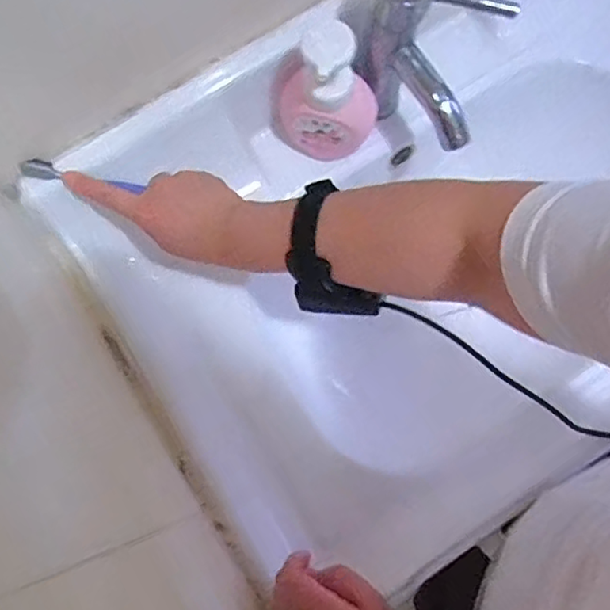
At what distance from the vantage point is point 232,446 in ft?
1.763

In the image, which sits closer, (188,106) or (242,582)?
(242,582)

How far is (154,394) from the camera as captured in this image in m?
0.537

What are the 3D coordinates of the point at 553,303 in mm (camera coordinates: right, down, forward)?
(114, -1, 275)

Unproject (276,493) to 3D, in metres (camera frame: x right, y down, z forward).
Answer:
(-0.026, 0.167, 0.531)

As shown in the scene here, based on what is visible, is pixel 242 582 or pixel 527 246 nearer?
pixel 527 246

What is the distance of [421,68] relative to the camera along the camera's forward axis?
20.43 inches

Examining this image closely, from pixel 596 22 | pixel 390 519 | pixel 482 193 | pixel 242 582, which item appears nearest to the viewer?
pixel 482 193

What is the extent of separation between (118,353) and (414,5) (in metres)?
0.386

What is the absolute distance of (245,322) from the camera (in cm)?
58.7

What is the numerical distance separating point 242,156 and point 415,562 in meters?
0.414

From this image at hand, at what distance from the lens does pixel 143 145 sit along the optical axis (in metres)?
0.540

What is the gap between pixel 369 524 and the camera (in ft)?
1.751

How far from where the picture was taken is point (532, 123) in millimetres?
647

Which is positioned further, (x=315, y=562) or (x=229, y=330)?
(x=229, y=330)

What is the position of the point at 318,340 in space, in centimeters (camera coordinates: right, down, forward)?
(1.3, 3.5, 59.5)

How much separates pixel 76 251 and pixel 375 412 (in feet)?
1.047

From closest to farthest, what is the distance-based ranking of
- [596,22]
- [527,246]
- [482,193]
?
[527,246], [482,193], [596,22]

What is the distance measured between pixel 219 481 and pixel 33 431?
0.166 metres

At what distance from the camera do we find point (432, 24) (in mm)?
620

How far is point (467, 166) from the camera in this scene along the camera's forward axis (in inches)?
26.42

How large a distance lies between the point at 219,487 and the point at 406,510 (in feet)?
0.557

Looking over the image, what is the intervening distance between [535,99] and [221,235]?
15.31 inches
